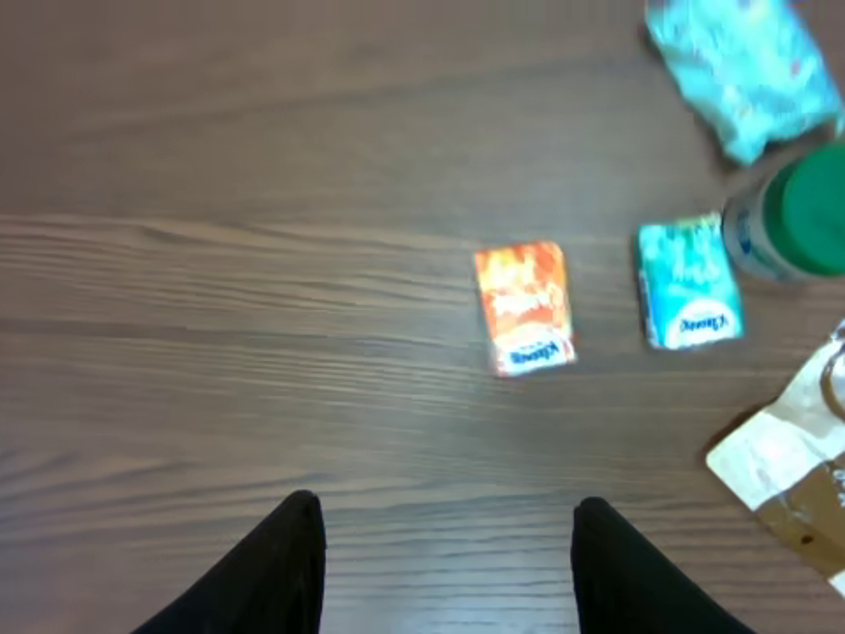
Question: How far forward along the gripper's pointing direction does the teal packet at (x=690, y=287) sit relative to the gripper's fingertips? I need it in cm. A rough figure will do. Number only.
Answer: 24

Question: Depth reading at the brown bag at (x=830, y=502)? I need it in cm. A rough figure will do. Number only.
Answer: 33

Question: you're the gripper. is the bottle at (x=830, y=210) less than 37cm from your fingertips? Write 1 for yes and 0 for no.
Answer: 1

Question: my fingertips and the teal pouch at (x=742, y=71): how far apart? I need it in cm. A rough figure will do. Number only.
Answer: 34

Question: Is the target, the brown bag at (x=830, y=502), left or right of where the fingers are?
Answer: right

Question: Is the teal packet at (x=690, y=287) to the gripper's left or to its right?
Answer: right

